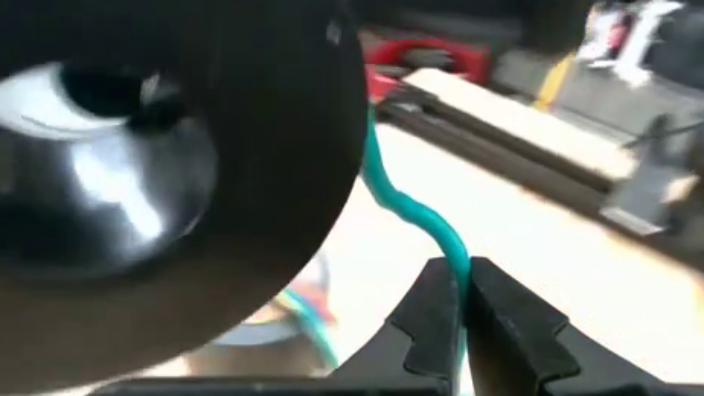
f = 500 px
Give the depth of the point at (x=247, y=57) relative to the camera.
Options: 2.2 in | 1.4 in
2.2 in

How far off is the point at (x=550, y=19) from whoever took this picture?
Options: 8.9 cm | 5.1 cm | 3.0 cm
8.9 cm

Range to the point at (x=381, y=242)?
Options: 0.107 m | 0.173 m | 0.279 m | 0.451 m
0.451 m

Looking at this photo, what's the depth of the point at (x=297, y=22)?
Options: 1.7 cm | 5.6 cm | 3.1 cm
5.6 cm

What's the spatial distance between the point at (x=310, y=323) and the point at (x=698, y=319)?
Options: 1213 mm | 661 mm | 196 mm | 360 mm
360 mm

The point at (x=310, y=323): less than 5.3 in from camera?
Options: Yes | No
No

